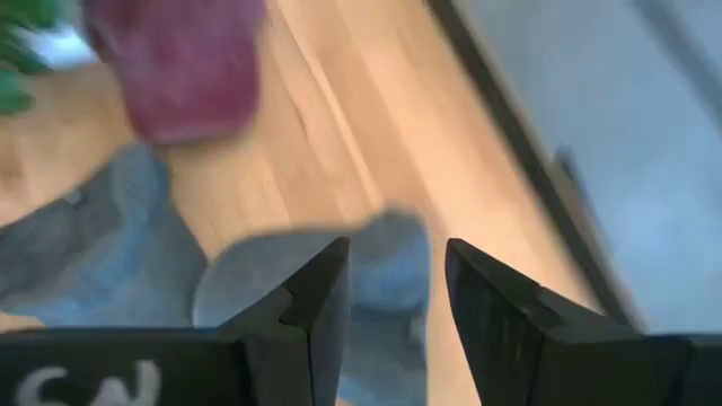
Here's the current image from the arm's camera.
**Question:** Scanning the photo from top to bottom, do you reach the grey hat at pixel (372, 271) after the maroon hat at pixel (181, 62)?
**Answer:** yes

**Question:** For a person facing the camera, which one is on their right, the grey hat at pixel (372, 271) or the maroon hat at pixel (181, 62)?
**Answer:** the maroon hat

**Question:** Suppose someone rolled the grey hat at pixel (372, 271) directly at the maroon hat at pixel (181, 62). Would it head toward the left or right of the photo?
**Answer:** left

